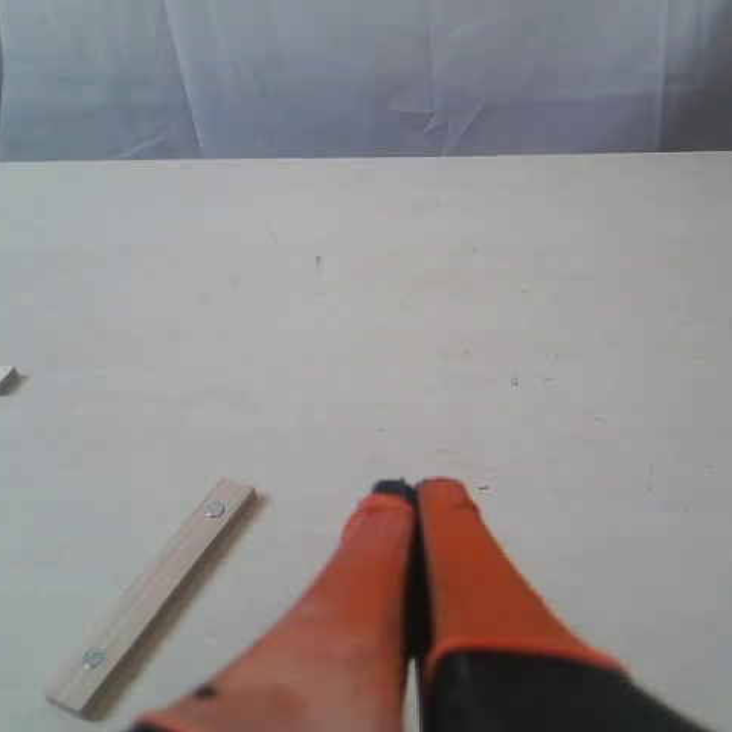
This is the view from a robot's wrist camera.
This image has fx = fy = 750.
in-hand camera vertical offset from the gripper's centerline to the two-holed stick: down 13.2 centimetres
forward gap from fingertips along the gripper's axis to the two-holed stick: 14.8 centimetres
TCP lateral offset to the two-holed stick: left 10.5 centimetres
